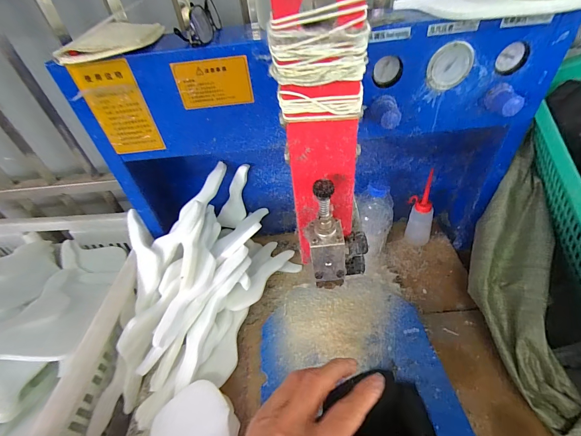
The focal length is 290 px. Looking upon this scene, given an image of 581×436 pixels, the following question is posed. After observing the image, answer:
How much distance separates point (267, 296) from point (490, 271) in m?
0.407

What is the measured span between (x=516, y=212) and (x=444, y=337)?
0.250 metres

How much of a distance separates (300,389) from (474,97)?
43.9cm

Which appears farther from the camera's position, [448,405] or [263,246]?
[263,246]

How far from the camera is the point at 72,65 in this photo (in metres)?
0.362

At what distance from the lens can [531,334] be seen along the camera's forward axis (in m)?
0.403

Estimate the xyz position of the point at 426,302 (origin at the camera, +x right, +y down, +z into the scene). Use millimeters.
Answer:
(261, 162, 552)

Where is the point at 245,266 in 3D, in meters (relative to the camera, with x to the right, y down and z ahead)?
(-0.085, 0.091, 0.539)

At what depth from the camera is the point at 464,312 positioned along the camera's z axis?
535 mm

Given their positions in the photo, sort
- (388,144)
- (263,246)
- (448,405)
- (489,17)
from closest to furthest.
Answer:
1. (489,17)
2. (448,405)
3. (388,144)
4. (263,246)

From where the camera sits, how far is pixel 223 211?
67.7 cm

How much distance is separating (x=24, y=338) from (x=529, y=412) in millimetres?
780

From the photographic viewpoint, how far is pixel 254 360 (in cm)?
51.7

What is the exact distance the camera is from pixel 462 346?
19.44 inches

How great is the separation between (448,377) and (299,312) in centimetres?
26.7

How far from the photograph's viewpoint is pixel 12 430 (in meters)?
0.420

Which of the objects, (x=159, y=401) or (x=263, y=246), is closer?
(x=159, y=401)

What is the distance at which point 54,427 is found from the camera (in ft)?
1.220

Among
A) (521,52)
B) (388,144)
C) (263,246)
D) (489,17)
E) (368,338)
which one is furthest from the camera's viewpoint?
(263,246)

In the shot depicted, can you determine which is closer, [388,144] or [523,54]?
[523,54]

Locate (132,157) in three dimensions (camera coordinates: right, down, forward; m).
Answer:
(-0.252, -0.097, 0.458)

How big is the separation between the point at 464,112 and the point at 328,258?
320 mm

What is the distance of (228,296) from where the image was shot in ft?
1.751
